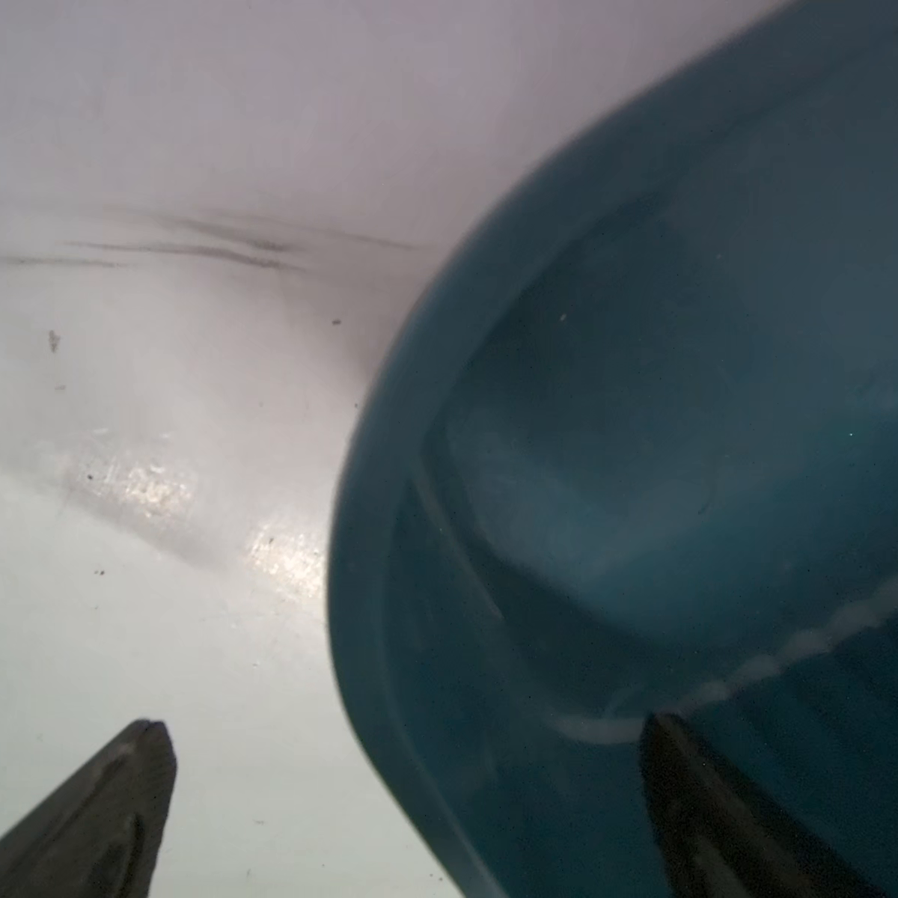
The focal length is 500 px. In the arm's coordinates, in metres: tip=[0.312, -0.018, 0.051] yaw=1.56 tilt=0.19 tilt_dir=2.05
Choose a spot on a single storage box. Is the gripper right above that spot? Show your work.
Single storage box: pixel (813, 350)
Spot straight below the gripper: (351, 598)
Gap right in the picture: about 0.111 m
Gap up in the picture: about 0.057 m
Picture right, in the arm's axes = (cos(yaw), sin(yaw)) = (cos(1.56), sin(1.56)) = (0.011, 1.000)
Picture up, in the arm's axes = (-sin(yaw), cos(yaw)) = (-1.000, 0.011)
Move = gap right * picture right + gap up * picture up = 0.111 * (0.011, 1.000) + 0.057 * (-1.000, 0.011) = (-0.056, 0.112) m
Goal = tip + move = (0.312, -0.018) + (-0.056, 0.112) = (0.256, 0.094) m
Distance to move = sqrt((-0.056)^2 + 0.112^2) = 0.125 m
Lined up (within 0.02 m)? 0.125 >= 0.02, so no
